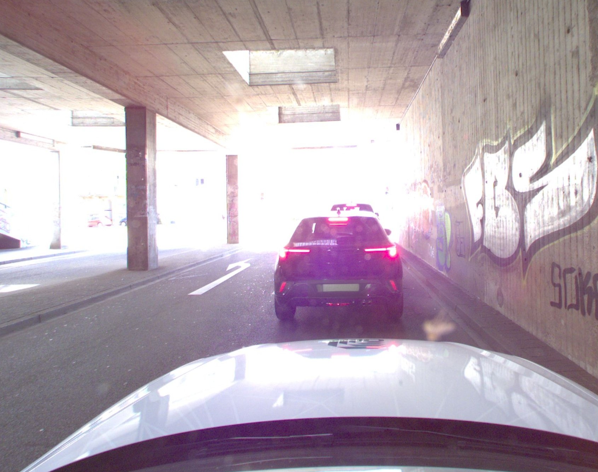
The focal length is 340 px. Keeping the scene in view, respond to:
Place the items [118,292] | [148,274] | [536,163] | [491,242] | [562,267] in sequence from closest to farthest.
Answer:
1. [562,267]
2. [536,163]
3. [491,242]
4. [118,292]
5. [148,274]

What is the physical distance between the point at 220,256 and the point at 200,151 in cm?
833

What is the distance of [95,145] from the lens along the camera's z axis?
18.1 m

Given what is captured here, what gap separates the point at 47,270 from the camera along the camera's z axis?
10.9 metres

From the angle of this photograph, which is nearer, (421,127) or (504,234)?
(504,234)

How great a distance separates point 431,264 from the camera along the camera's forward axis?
8.33 meters

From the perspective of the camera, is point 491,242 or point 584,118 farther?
point 491,242

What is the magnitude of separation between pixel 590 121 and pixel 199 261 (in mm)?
9936

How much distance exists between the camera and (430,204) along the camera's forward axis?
27.1 feet

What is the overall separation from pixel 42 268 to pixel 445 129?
39.5 ft

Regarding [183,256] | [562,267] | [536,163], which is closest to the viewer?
[562,267]

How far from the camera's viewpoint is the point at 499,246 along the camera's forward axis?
4382 millimetres

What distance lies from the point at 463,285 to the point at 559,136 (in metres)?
3.58

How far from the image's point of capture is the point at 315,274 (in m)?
4.49

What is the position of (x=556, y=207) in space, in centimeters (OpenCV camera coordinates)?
(255, -28, 301)

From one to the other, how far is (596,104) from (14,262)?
17310 mm

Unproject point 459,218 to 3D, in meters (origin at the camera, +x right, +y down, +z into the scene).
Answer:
(3.00, -0.31, 5.96)

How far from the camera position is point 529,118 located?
3.42m

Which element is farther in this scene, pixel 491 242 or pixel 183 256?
pixel 183 256

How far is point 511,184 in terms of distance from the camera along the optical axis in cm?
391

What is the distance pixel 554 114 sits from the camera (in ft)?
9.64

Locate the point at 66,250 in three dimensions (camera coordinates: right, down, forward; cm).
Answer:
(-1023, 52, 1744)

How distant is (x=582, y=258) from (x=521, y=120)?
176 cm
